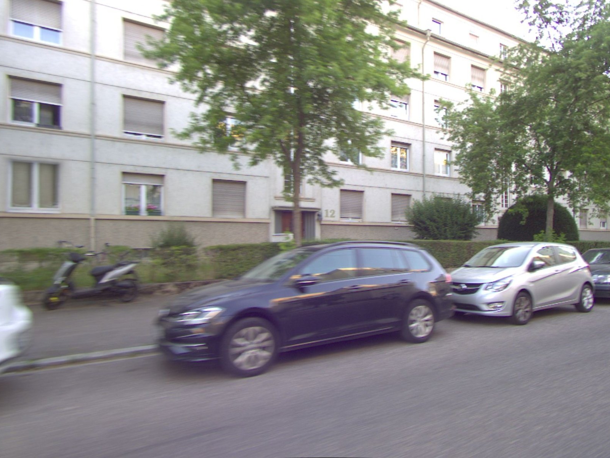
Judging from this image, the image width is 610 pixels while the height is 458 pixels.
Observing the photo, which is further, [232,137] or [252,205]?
[252,205]

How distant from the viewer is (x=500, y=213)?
70.8 ft

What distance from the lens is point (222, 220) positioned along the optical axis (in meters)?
17.4

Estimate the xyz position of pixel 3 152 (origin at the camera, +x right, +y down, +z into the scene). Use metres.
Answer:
(-10.59, -2.60, 14.02)

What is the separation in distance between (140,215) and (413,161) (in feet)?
50.9

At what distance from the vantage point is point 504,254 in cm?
765

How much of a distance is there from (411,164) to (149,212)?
14958 mm

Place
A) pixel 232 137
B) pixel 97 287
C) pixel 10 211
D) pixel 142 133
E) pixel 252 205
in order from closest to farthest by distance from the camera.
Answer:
pixel 97 287 < pixel 232 137 < pixel 10 211 < pixel 142 133 < pixel 252 205

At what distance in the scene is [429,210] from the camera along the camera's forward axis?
57.7ft

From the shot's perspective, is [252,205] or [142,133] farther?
[252,205]

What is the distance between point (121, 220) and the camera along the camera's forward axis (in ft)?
51.2

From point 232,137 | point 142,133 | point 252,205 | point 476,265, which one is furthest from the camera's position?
point 252,205

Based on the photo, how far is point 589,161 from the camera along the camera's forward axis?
13026 mm

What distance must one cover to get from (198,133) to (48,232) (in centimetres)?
932

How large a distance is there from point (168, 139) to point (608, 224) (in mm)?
39043

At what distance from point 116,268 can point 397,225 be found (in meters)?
16.7

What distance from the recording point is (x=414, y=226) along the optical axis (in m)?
18.8

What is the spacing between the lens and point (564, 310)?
7.51 meters

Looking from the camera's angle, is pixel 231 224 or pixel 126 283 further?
pixel 231 224

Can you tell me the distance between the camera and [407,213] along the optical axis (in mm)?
18310

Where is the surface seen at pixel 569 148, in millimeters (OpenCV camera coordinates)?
(10580, -3090, 14350)

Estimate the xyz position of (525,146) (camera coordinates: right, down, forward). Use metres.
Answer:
(9.91, -3.55, 16.22)

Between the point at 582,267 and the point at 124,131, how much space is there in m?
16.4
